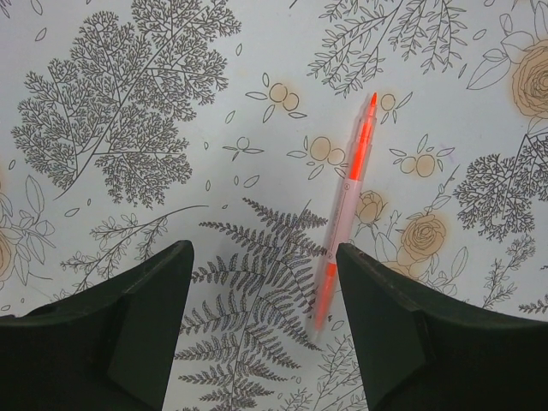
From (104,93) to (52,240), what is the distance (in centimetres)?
8.6

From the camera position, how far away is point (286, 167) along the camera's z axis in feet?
0.600

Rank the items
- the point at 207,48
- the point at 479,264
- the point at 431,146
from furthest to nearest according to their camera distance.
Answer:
the point at 479,264 → the point at 431,146 → the point at 207,48

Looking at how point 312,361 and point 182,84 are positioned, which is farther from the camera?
point 312,361

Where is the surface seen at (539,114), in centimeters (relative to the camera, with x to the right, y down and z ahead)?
(15.2, -5.3, 18.5)

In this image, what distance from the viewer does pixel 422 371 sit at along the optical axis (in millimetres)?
69

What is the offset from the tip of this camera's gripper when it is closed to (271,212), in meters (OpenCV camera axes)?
(0.004, -0.016, 0.039)

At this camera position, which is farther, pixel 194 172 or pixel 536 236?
pixel 536 236

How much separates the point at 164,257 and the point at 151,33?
113 mm

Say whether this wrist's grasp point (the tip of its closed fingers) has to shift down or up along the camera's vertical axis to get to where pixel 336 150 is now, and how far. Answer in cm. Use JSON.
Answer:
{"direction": "up", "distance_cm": 5.0}

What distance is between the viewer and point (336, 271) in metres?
0.193

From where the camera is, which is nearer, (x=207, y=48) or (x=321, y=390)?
(x=207, y=48)

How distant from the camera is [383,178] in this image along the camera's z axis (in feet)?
0.617

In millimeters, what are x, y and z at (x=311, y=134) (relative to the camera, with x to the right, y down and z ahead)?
(23, -39, 179)

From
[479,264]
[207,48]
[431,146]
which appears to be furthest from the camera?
[479,264]

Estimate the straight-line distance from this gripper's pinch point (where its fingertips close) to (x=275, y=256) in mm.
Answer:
47

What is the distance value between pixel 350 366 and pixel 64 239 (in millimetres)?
191

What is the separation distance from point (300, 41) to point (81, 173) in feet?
0.433

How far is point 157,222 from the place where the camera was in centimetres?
18.6

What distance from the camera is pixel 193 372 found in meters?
0.211

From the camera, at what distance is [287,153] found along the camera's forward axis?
181 mm

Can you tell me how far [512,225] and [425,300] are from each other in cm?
16.2

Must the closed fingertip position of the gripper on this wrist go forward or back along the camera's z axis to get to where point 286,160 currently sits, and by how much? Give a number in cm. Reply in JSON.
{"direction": "forward", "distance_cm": 3.2}

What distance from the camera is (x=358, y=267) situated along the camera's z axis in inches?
4.60

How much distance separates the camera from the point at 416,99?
0.178m

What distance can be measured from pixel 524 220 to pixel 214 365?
21.0 cm

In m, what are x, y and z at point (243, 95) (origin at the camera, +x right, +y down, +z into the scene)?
(-0.012, -0.058, 0.172)
